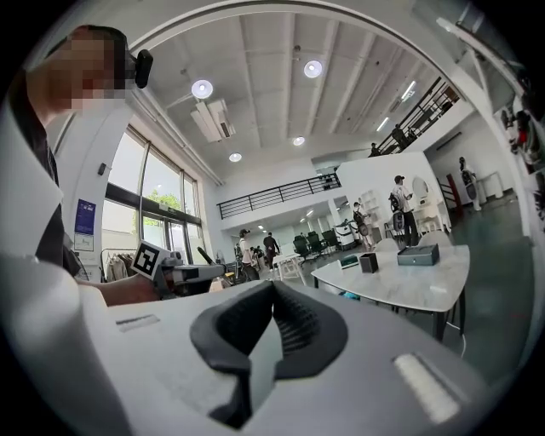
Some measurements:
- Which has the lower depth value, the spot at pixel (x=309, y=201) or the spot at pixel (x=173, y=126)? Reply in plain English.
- Of the spot at pixel (x=309, y=201) and the spot at pixel (x=173, y=126), the camera is closer to the spot at pixel (x=173, y=126).
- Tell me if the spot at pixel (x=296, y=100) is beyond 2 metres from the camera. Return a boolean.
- True
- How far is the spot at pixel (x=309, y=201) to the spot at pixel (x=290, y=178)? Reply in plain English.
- Taking depth into account, the spot at pixel (x=309, y=201) and the spot at pixel (x=290, y=178) are 1.48 metres apart.
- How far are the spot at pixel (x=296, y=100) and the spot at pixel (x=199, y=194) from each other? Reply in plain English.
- The distance from the spot at pixel (x=296, y=100) to the spot at pixel (x=199, y=194) is 5.78 metres.
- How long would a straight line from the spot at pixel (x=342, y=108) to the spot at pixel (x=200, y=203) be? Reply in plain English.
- A string stretched from the spot at pixel (x=342, y=108) to the spot at pixel (x=200, y=203) would measure 7.94 metres.
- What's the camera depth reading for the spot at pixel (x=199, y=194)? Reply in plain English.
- From the look of it, the spot at pixel (x=199, y=194) is 4.86 metres from the camera.
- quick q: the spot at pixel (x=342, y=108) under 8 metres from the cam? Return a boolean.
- True
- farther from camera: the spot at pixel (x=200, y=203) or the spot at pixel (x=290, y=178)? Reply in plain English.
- In this photo, of the spot at pixel (x=200, y=203) and the spot at pixel (x=290, y=178), the more distant one is the spot at pixel (x=290, y=178).
